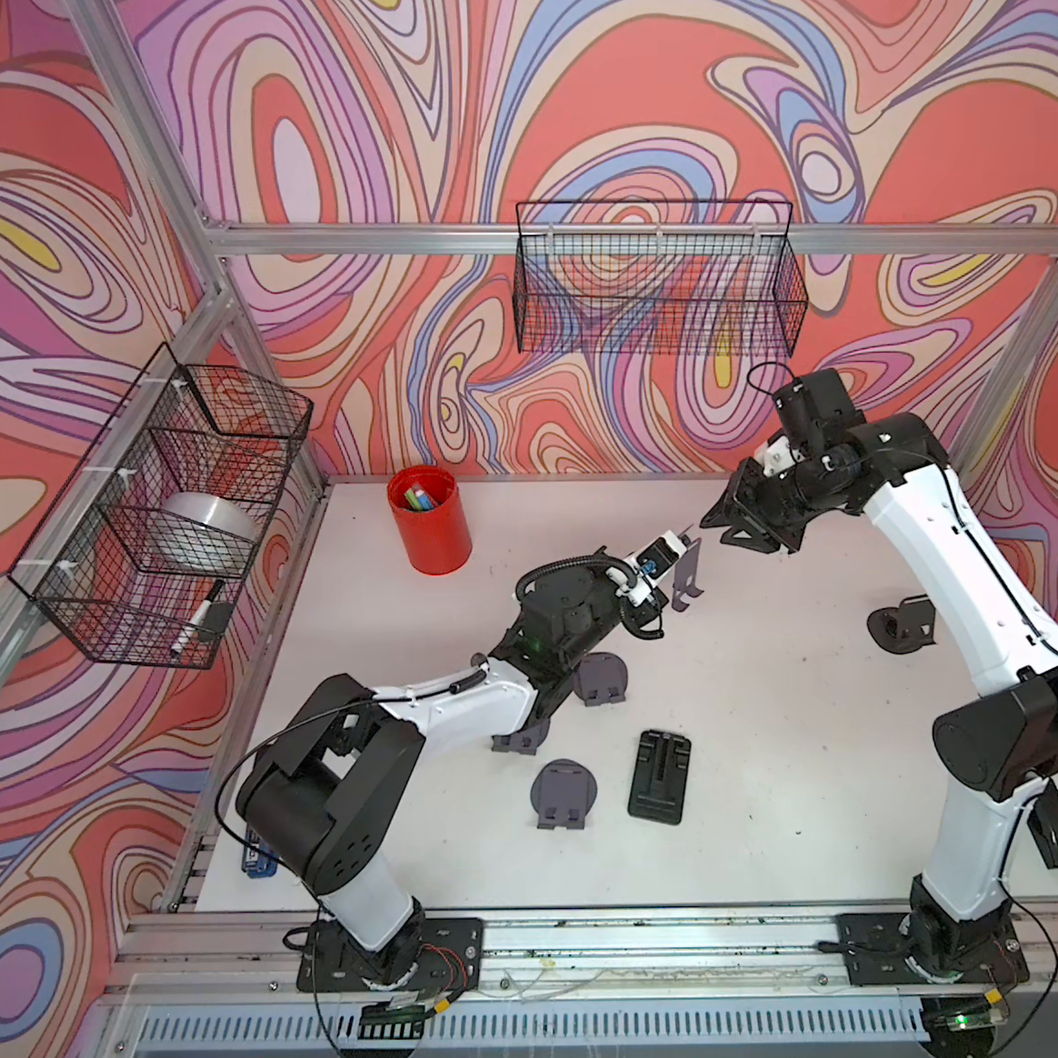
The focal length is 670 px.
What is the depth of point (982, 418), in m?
1.148
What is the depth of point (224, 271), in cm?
92.9
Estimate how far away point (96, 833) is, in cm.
73.3
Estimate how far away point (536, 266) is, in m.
0.973
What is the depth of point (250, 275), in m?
0.957
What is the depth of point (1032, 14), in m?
0.745
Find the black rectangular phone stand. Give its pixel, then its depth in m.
(658, 786), 0.853 m
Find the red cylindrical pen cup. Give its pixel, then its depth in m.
(426, 503), 1.048 m
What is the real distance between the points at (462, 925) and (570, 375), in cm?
80.3
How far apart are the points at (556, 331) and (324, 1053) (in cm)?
95.8
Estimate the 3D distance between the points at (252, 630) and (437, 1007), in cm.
62.5
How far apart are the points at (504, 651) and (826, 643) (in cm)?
55.3
